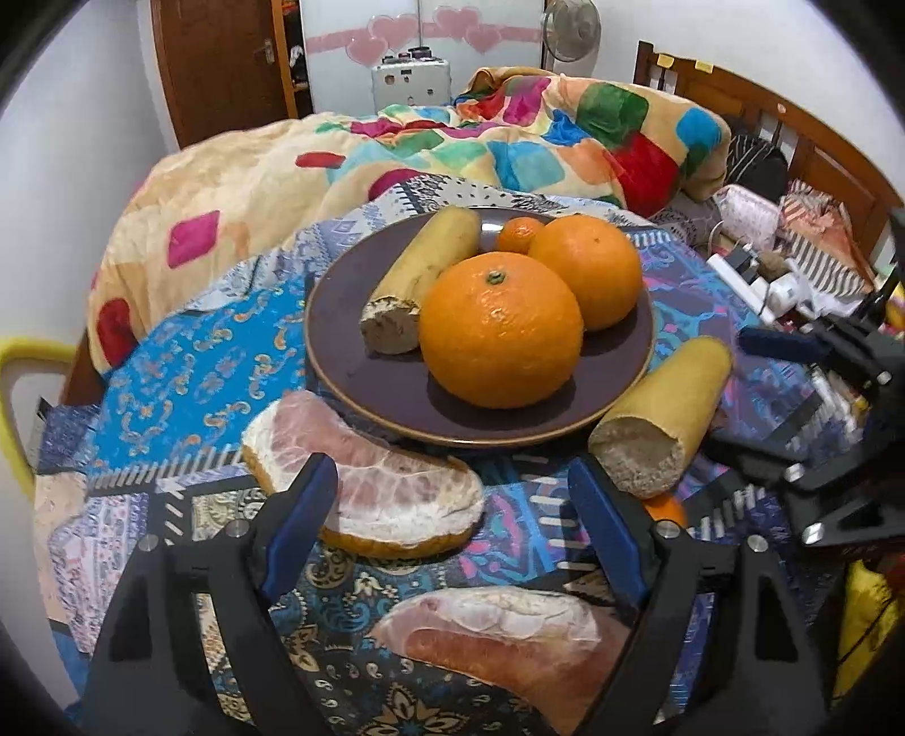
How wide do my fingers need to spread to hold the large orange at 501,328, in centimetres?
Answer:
6.3
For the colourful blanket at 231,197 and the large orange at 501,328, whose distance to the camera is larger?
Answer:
colourful blanket
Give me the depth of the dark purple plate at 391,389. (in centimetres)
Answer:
15.7
